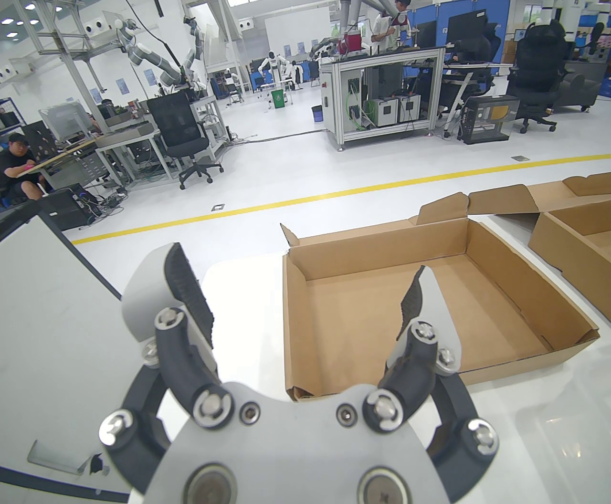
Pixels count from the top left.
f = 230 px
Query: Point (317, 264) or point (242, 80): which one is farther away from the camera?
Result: point (242, 80)
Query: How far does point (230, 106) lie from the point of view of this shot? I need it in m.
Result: ~5.83 metres
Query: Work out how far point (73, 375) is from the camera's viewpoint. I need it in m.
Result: ~0.40 metres
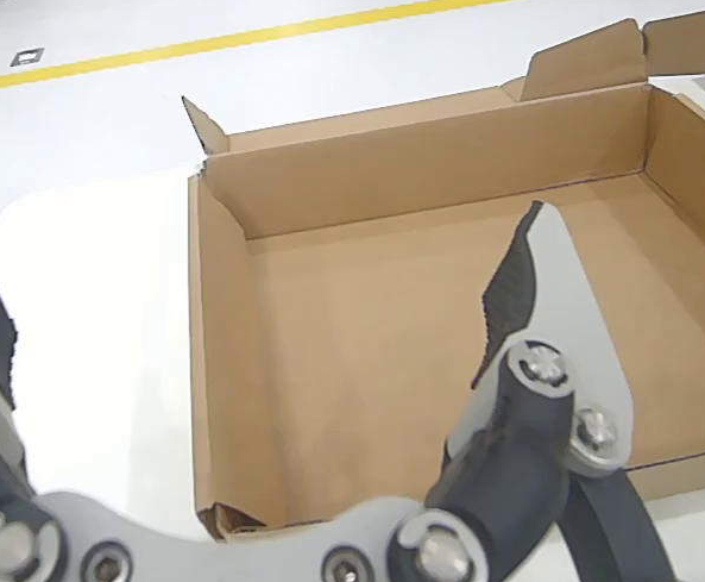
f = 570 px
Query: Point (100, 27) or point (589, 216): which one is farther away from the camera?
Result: point (100, 27)
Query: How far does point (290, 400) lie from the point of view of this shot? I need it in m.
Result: ~0.33 metres
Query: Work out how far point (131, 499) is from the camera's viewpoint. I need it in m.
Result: ~0.31 metres
